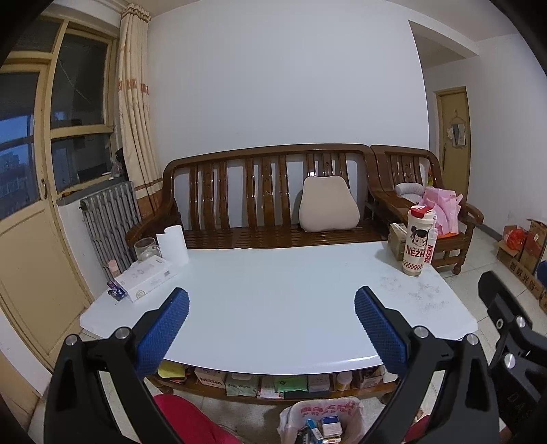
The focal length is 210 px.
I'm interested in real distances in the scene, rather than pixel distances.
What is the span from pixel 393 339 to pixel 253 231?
1440mm

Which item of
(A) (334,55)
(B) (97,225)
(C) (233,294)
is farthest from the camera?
(A) (334,55)

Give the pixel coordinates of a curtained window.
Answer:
[79,113]

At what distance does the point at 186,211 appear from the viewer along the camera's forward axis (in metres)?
1.63

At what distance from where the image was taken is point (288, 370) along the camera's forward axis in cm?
31.3

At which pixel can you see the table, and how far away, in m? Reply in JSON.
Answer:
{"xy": [274, 294], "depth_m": 0.516}

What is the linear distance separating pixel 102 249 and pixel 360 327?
1.37 meters

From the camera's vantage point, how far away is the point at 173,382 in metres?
0.53

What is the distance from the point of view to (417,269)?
476 millimetres

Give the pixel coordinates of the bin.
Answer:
(321,422)

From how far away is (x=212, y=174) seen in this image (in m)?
1.55

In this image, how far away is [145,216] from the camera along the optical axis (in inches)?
52.31

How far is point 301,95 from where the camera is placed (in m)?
1.32

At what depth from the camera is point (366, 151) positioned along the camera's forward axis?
4.521ft

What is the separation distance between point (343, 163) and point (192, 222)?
49.60 inches

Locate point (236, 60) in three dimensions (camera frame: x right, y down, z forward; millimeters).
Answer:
(-272, -1306, 1213)

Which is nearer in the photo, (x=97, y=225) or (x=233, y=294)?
(x=233, y=294)

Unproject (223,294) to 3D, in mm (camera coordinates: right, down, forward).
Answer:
(-127, 171, 525)

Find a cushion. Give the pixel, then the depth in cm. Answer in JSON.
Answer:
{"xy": [328, 205], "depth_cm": 134.0}

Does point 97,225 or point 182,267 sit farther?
point 97,225

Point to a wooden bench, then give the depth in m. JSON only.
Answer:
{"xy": [270, 198], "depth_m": 1.502}

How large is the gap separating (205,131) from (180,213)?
0.70 m
